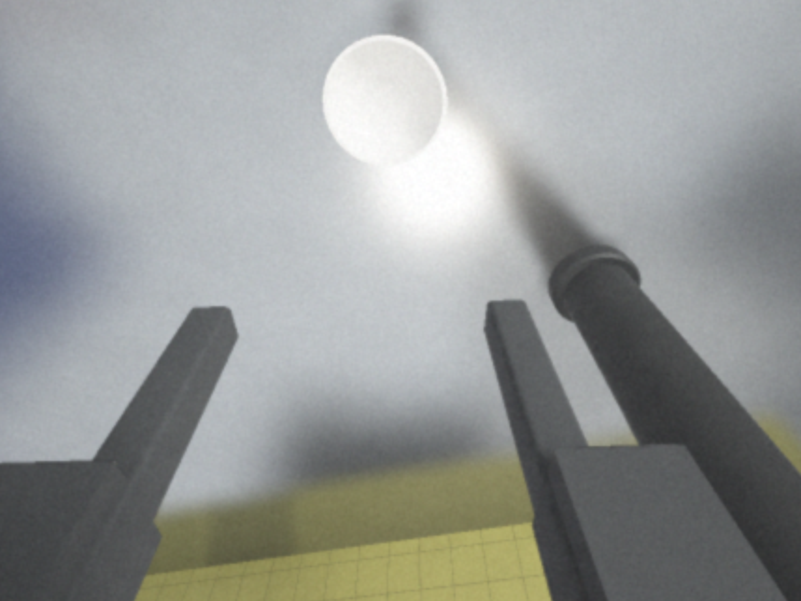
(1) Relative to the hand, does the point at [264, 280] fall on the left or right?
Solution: Left.
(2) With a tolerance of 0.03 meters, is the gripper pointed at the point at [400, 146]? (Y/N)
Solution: N.
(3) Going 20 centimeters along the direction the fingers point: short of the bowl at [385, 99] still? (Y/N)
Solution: Y.
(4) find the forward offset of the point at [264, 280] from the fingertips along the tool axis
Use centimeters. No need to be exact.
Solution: 29 centimeters.
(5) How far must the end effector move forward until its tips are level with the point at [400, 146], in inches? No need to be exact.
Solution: 11 inches.
